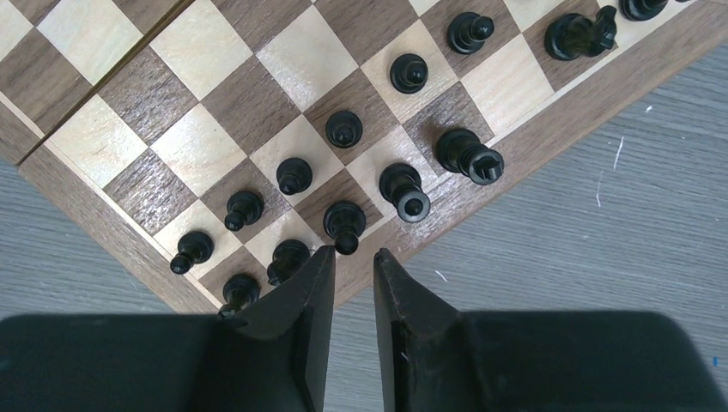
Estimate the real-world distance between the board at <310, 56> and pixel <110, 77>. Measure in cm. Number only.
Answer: 8.2
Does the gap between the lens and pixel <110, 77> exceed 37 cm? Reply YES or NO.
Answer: NO
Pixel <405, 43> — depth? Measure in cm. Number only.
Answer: 15.1
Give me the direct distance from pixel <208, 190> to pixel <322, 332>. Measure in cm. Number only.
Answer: 9.6
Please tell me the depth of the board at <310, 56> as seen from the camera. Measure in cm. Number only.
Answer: 15.1
